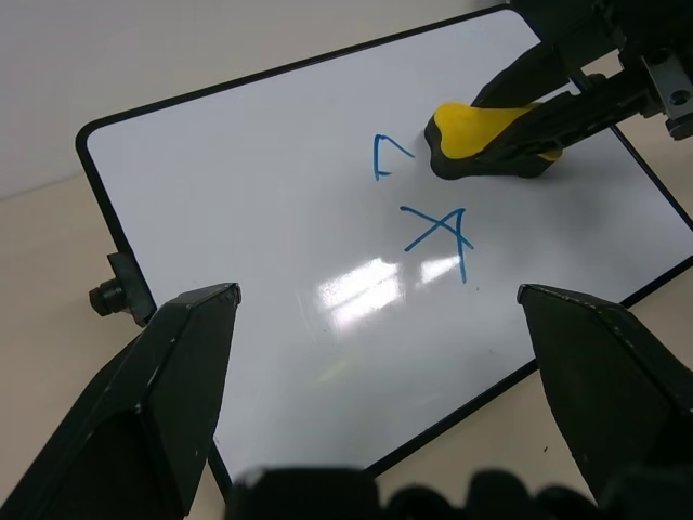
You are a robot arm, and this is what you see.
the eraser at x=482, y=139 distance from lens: 0.215 m
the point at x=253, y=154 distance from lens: 0.214 m
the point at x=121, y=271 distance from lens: 0.180 m
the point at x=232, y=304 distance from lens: 0.103 m
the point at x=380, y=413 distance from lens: 0.181 m
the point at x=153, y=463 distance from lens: 0.064 m
